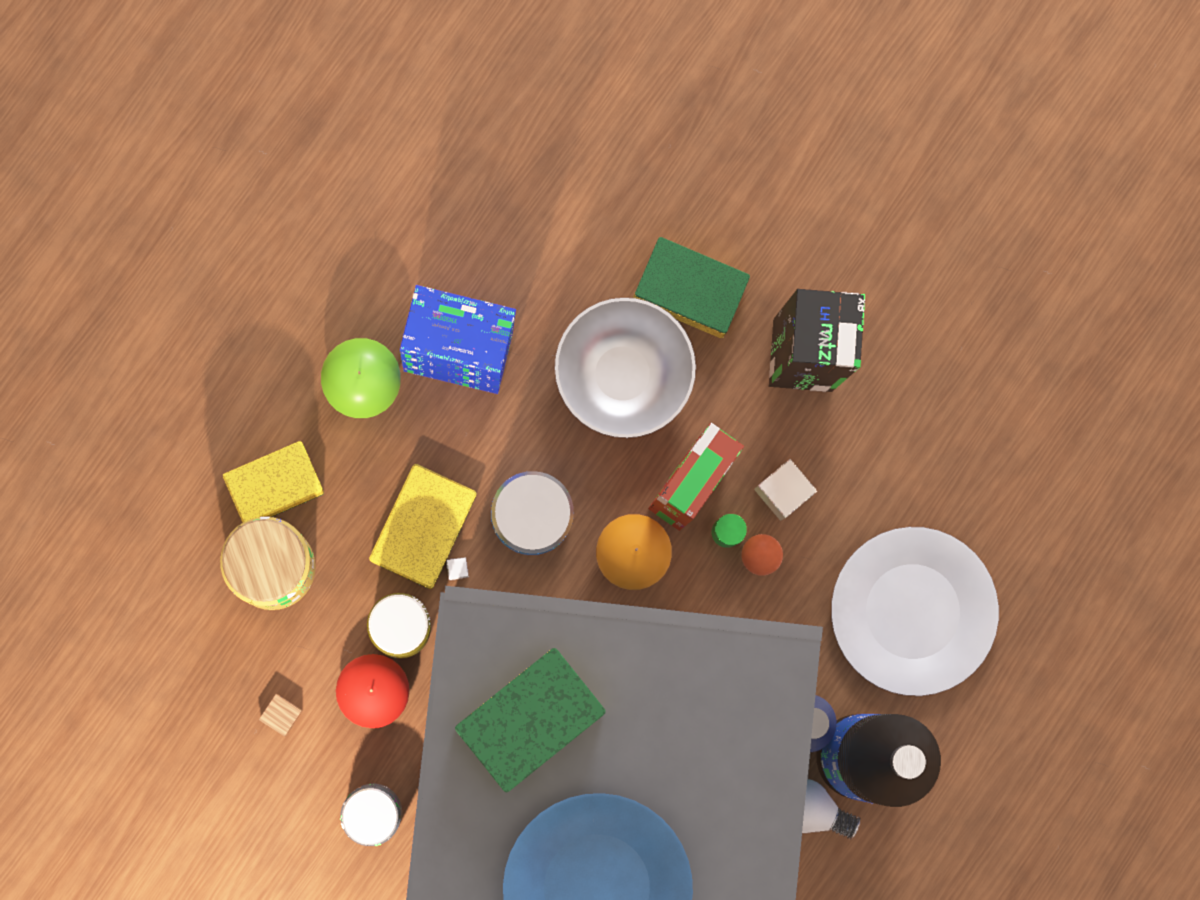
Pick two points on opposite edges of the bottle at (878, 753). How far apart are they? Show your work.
Physical size: about 8.5 cm
Edges: (878, 714), (878, 804)
Size in pixels = 804 - 714 = 90 px
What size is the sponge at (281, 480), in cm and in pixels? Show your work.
Physical size: about 8.6 cm
Edges: (234, 501), (312, 467)
Size in pixels = sqrt((312 - 234)^2 + (501 - 467)^2) = 85 px
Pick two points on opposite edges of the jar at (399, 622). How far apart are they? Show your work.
Physical size: about 6.3 cm
Edges: (399, 593), (399, 657)
Size in pixels = 657 - 593 = 64 px
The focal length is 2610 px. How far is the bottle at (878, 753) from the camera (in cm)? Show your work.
Depth = focal length * physical size / size in pixels = 2610 * 8.5 / 90 = 246.5 cm
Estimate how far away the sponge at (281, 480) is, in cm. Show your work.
Depth = focal length * physical size / size in pixels = 2610 * 8.6 / 85 = 264.1 cm
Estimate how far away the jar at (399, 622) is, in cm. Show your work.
Depth = focal length * physical size / size in pixels = 2610 * 6.3 / 64 = 256.9 cm
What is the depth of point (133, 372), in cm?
271.5
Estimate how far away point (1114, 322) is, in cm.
277.5
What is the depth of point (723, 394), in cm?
274.5
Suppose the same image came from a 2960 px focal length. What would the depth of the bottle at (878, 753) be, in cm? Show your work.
Depth = focal length * physical size / size in pixels = 2960 * 8.5 / 90 = 279.6 cm
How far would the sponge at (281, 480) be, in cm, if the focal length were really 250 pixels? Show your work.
Depth = focal length * physical size / size in pixels = 250 * 8.6 / 85 = 25.3 cm
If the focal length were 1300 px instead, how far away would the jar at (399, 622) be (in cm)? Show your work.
Depth = focal length * physical size / size in pixels = 1300 * 6.3 / 64 = 128.0 cm
